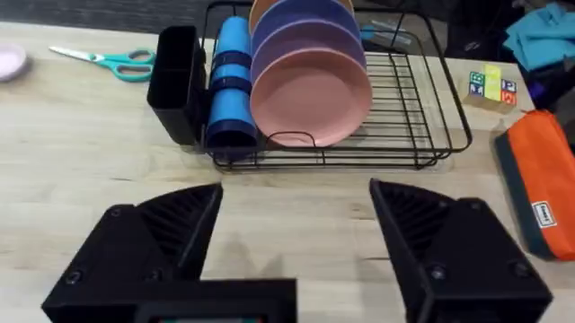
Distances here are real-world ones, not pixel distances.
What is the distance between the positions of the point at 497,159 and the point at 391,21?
5.114 feet

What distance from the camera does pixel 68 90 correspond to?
575 millimetres

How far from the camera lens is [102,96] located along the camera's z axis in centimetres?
57.4

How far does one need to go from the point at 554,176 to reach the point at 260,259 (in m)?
0.45

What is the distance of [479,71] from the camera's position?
678mm

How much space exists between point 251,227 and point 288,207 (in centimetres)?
6.4

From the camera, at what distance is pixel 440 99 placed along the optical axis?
0.63 meters

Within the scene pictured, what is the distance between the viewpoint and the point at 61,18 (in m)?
1.87

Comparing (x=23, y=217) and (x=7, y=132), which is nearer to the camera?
(x=23, y=217)

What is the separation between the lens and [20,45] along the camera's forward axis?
0.61 m

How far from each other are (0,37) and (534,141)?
951mm

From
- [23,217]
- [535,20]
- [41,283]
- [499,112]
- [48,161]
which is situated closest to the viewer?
[41,283]

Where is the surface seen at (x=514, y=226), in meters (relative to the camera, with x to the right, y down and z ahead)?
(0.353, 0.111, 0.519)

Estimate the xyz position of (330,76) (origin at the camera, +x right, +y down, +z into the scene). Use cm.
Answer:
(5.4, -11.3, 46.1)

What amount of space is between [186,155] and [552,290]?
23.14 inches

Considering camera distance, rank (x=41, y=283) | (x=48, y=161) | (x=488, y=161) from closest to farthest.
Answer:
(x=41, y=283) → (x=48, y=161) → (x=488, y=161)

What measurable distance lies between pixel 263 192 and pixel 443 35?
1846 millimetres

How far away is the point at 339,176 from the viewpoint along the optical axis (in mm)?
537

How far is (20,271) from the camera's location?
0.43m

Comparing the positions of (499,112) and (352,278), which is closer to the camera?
(352,278)

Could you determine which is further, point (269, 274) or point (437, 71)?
point (437, 71)

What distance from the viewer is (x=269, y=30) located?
499 mm

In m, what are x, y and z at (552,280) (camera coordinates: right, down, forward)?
(0.386, 0.183, 0.484)
